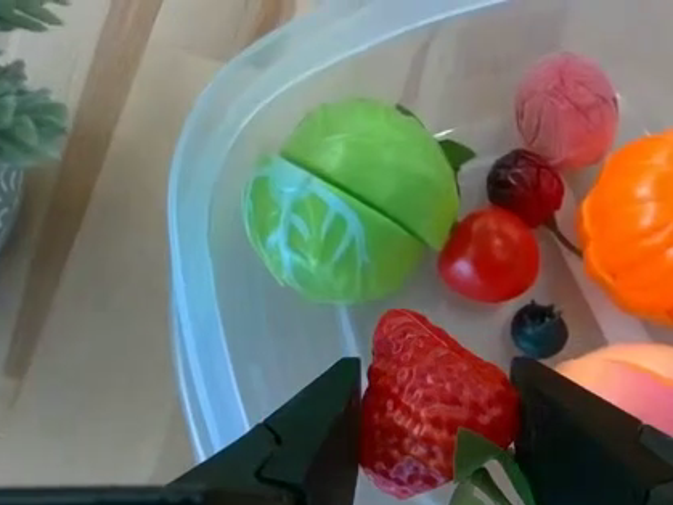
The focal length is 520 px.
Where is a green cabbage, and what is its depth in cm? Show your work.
Position in the image: (347, 203)
Opposite edges: (244, 197), (397, 288)
Span in the image = √((397 − 244)² + (288 − 197)²) = 178 px
Actual span ≈ 4.4 cm
Distance = focal length × actual span ÷ span in the image = 520 × 4.4 ÷ 178 = 12.9 cm
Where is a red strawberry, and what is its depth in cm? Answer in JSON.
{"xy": [426, 401], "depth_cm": 9.3}
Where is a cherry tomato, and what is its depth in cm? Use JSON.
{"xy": [490, 256], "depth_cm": 13.4}
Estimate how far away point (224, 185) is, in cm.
16.6
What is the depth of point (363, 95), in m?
0.172
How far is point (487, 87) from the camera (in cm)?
16.9
